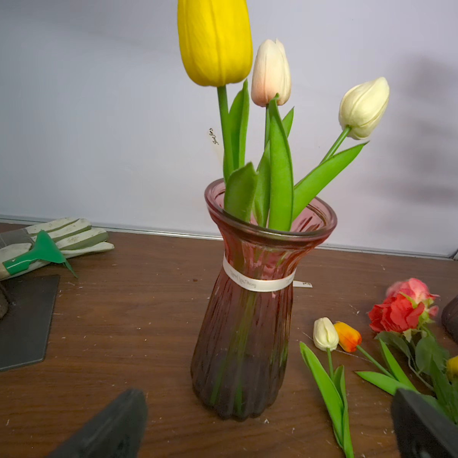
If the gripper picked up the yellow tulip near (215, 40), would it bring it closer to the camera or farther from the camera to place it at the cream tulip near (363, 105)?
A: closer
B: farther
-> B
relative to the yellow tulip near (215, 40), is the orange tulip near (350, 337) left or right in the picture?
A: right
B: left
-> A
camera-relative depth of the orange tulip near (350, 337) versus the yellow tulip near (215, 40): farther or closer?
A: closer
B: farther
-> B
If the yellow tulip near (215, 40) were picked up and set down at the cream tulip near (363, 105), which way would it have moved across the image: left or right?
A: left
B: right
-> B
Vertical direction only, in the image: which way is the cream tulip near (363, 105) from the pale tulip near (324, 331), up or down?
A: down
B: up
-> B
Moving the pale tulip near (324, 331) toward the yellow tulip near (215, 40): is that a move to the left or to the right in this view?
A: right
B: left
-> B
